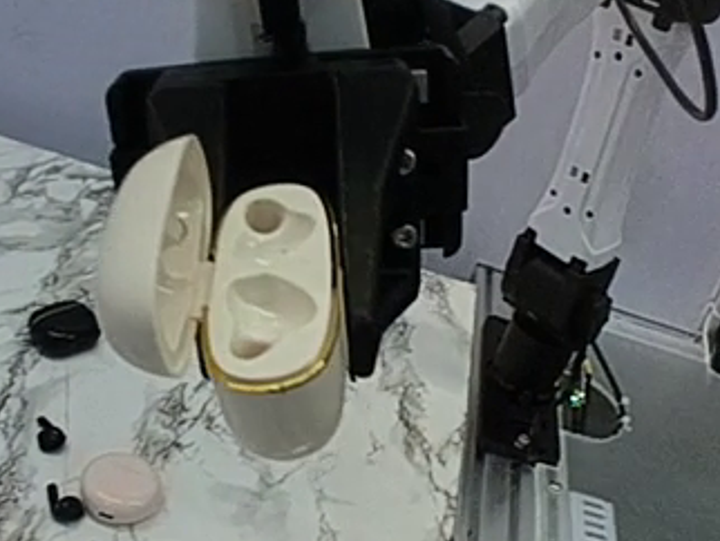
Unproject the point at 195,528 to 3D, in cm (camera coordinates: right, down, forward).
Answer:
(-9.4, 15.6, 42.8)

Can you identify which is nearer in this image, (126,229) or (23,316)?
(126,229)

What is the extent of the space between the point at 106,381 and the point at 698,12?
0.48m

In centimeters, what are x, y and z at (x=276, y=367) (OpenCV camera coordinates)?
(-1.3, 1.5, 11.7)

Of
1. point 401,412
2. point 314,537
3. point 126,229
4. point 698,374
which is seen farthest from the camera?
point 698,374

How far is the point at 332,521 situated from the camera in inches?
18.25

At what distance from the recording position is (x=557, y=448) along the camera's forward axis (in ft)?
1.92

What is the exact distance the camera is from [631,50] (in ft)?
1.55

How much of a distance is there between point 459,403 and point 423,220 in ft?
1.34

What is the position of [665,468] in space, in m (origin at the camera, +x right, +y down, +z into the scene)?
(0.266, 0.172, 0.607)

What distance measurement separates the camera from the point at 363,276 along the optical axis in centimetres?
14.6

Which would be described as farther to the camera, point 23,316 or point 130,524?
point 23,316

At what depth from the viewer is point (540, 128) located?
77.5 cm

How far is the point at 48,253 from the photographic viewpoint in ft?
2.07

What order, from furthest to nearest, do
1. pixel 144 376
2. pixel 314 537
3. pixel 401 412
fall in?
1. pixel 401 412
2. pixel 144 376
3. pixel 314 537

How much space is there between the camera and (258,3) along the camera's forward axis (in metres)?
0.20

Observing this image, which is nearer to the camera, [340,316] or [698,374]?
[340,316]

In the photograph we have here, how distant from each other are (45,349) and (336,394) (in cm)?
45.7

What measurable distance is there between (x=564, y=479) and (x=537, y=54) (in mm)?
348

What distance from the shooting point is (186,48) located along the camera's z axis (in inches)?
31.26

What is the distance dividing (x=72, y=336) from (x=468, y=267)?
1.527ft

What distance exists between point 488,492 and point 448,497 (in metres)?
0.04

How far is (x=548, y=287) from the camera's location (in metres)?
0.57
